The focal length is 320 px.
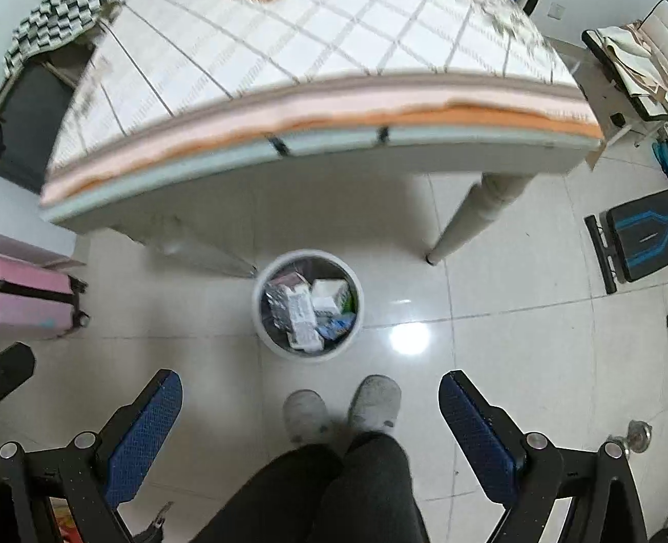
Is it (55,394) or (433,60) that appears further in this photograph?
(55,394)

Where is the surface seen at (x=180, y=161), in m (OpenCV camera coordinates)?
(-0.146, -0.108, 0.268)

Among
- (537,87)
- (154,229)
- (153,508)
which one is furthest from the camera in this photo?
(153,508)

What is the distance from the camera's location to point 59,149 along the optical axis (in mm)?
299

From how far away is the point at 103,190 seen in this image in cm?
27.6

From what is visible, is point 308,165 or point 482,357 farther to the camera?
point 482,357

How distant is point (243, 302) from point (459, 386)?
931 mm

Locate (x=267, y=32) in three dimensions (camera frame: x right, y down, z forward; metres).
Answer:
(-0.073, -0.291, 0.297)

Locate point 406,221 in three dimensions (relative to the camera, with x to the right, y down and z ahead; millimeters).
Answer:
(235, -161, 990)

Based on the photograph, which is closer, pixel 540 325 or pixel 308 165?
pixel 308 165

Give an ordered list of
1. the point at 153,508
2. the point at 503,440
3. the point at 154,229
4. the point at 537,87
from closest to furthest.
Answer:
the point at 503,440
the point at 537,87
the point at 154,229
the point at 153,508

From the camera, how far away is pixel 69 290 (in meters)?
0.906

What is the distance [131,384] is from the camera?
3.045 ft

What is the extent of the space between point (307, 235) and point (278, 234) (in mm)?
96

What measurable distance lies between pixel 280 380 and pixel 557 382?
0.947 m

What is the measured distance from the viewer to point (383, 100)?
0.857ft

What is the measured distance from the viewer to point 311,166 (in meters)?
0.294

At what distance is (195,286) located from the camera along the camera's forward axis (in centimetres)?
98.4

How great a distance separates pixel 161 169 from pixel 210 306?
2.514ft

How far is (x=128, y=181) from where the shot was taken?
0.273 metres

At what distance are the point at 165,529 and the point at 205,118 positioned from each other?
1384 mm

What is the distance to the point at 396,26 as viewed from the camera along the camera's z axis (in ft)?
0.929

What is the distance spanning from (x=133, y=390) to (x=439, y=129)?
1.194 meters
